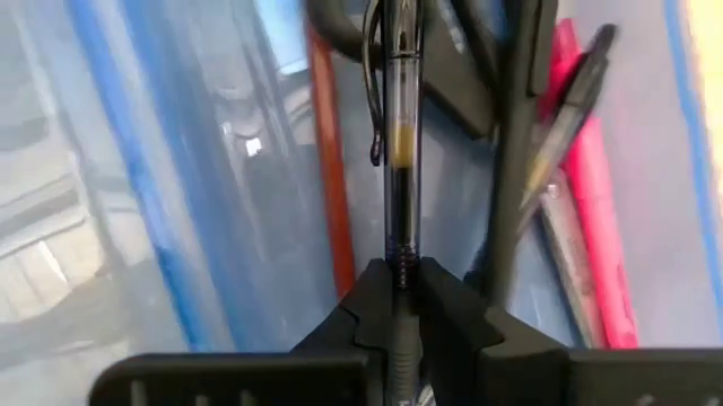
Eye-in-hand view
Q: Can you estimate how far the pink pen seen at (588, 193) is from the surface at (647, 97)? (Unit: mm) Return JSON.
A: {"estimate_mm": 60}
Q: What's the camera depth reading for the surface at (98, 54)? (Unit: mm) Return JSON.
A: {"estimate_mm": 106}
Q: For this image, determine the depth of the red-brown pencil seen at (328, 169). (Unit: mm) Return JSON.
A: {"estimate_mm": 118}
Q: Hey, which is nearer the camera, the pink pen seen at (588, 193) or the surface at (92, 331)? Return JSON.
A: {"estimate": "surface at (92, 331)"}
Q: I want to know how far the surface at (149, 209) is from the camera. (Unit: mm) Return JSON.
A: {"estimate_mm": 112}
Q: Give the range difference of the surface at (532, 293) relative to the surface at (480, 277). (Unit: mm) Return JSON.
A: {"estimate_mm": 21}
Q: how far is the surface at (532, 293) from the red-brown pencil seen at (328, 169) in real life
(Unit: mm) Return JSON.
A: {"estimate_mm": 94}
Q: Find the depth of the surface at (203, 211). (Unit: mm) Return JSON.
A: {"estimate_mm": 115}
